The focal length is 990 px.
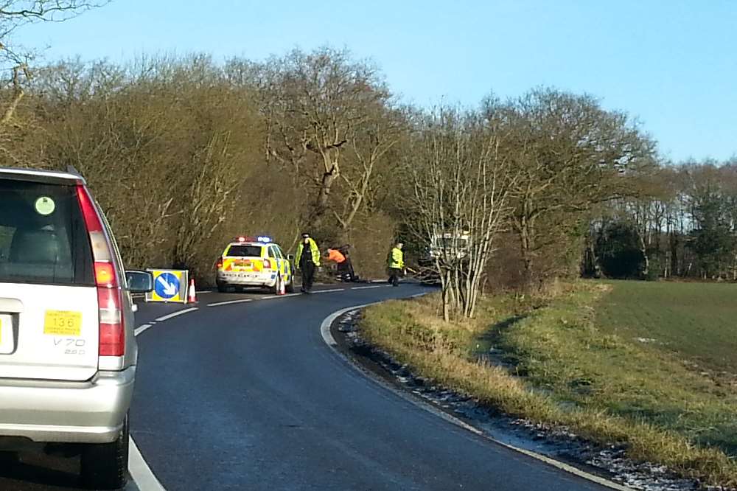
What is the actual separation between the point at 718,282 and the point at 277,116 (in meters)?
41.7

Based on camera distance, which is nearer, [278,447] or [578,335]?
[278,447]

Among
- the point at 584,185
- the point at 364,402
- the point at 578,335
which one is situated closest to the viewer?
the point at 364,402

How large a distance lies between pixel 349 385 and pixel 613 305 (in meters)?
28.5

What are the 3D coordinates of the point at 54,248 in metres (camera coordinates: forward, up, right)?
(5.49, -0.02, -1.74)

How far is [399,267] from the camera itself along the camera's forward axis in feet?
119

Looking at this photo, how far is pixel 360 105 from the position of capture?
44250mm

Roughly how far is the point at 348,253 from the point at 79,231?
37897mm

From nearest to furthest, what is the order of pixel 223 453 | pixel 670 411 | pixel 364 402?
pixel 223 453 → pixel 364 402 → pixel 670 411

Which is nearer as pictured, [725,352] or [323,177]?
[725,352]

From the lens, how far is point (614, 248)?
7569 cm

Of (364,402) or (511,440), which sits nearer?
(511,440)

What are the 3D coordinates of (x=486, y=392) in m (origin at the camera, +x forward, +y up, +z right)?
(10.80, -1.61, 1.29)

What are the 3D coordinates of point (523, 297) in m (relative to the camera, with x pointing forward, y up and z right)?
(32.75, -1.72, 5.14)

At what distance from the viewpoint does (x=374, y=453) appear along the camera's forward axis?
783 cm

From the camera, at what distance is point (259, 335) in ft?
54.4

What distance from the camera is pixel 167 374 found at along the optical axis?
38.0 feet

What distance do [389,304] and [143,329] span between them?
941cm

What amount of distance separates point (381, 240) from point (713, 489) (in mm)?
39734

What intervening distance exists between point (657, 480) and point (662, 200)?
4347 cm

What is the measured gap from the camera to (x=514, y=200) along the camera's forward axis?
32.2 m

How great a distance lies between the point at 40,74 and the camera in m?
24.3

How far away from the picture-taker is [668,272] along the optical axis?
77438 millimetres
